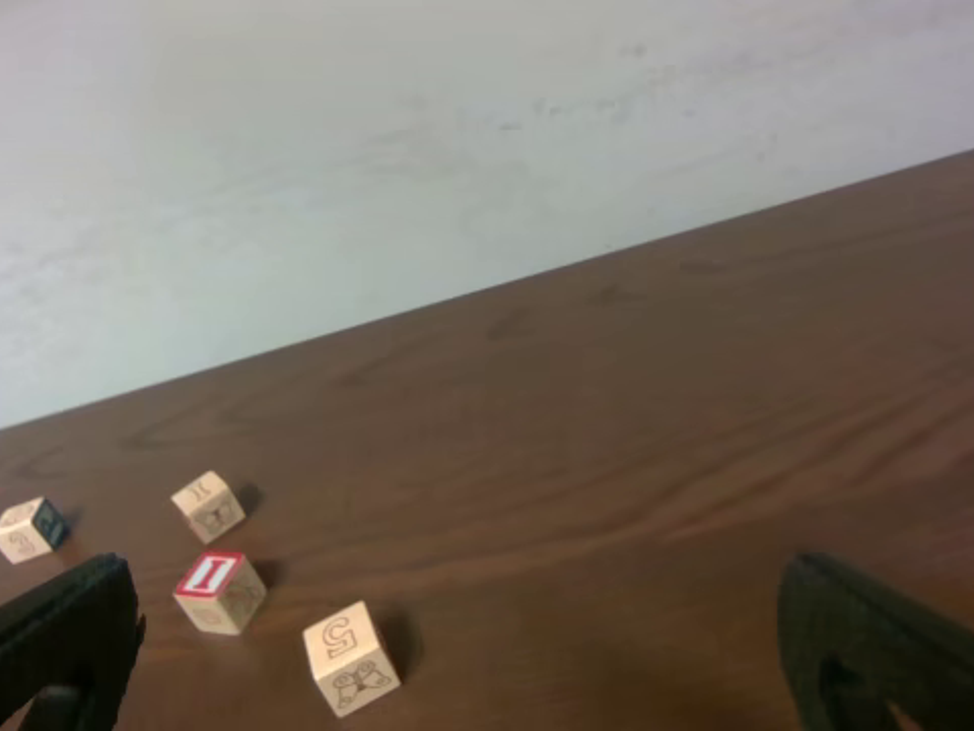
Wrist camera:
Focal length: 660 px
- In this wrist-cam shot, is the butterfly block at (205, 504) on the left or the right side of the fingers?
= left
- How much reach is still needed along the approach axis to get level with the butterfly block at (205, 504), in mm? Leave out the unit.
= 262
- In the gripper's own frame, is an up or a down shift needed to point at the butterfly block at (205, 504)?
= down
